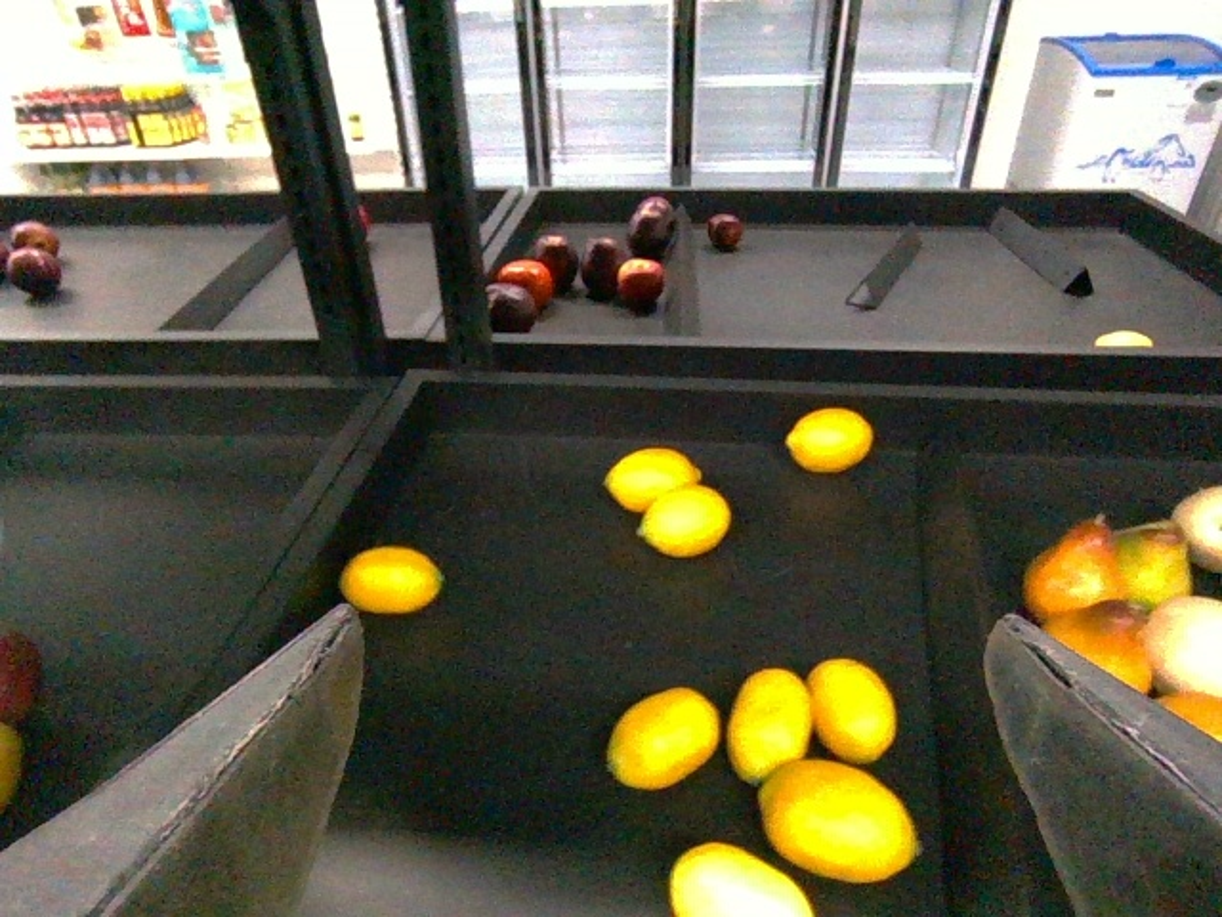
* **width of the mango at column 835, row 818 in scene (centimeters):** 6.8
